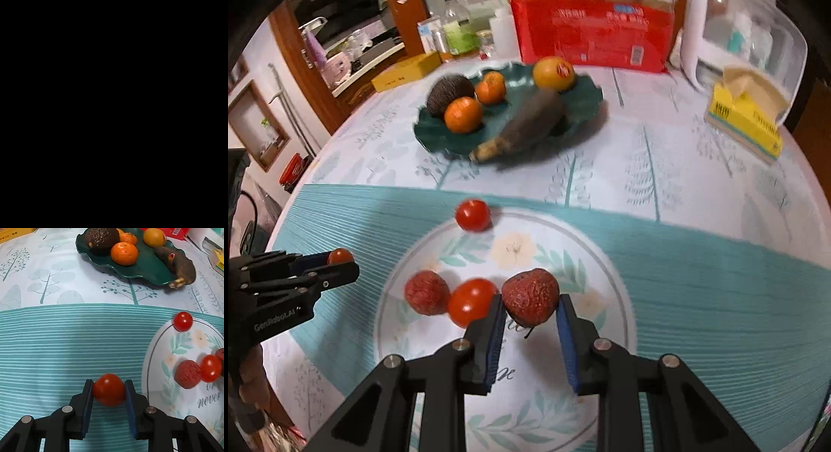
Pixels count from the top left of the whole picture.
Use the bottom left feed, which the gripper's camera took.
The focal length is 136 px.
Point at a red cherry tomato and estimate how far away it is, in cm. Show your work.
Location: (109, 393)
Edge pixels: (98, 401), (121, 380)
Apparent size = sqrt((121 - 98)**2 + (401 - 380)**2) = 31 px
True size ~ 2.6 cm
Distance = focal length * true size / apparent size = 136 * 2.6 / 31 = 11.4 cm
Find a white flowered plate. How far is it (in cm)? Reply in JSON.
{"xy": [184, 408], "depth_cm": 13.2}
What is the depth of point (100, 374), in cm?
13.7
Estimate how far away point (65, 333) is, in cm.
14.9
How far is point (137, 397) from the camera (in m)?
0.088
